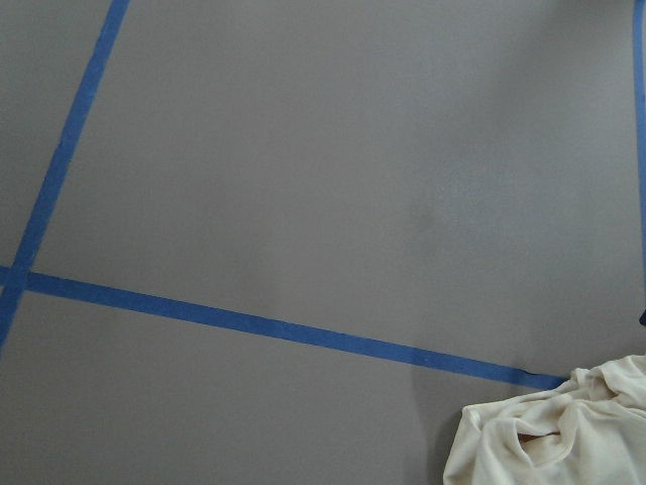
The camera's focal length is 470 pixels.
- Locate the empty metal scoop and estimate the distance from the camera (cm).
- I don't see any empty metal scoop in this image.
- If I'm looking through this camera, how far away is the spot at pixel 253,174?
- Roughly 28.8 cm.
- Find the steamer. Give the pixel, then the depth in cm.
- The camera can't see the steamer from here.
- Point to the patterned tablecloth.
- I don't see a patterned tablecloth.
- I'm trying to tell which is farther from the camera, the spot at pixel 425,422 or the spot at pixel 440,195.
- The spot at pixel 440,195.
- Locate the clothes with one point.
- 544,435
